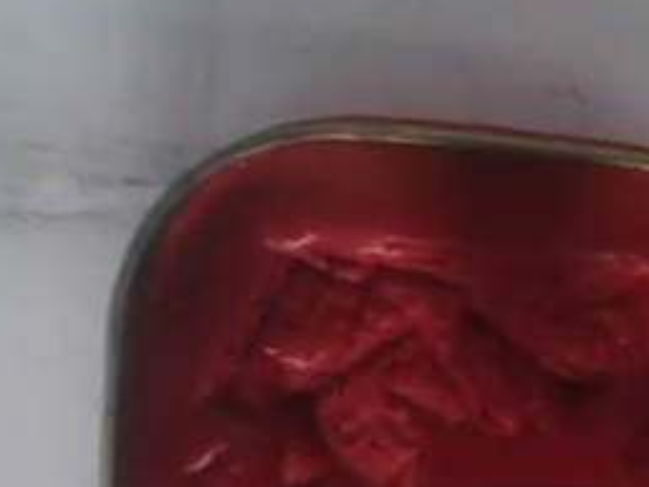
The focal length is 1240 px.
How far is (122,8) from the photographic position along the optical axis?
6.29 inches

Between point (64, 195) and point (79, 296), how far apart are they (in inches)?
0.50

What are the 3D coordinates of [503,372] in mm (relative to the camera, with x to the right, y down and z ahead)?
(23, 16, 156)

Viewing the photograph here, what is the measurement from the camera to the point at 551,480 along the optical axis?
0.120 m

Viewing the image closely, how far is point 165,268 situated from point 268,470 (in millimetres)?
28

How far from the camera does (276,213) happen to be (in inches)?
6.02

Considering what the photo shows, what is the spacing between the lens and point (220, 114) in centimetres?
16.0

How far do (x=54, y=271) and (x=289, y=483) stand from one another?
40 millimetres

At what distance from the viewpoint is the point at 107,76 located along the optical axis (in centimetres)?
16.1

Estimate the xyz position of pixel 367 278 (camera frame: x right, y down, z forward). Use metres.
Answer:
(0.005, 0.004, 0.155)

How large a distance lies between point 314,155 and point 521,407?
1.63 inches

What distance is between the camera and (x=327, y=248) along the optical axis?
154 mm

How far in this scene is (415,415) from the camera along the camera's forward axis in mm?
158

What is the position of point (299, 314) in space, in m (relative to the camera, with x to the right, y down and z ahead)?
(-0.003, 0.009, 0.155)

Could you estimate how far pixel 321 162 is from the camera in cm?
15.1

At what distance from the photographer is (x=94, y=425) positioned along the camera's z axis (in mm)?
165

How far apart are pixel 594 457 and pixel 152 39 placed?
0.249 ft

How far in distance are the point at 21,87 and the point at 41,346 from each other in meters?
0.032
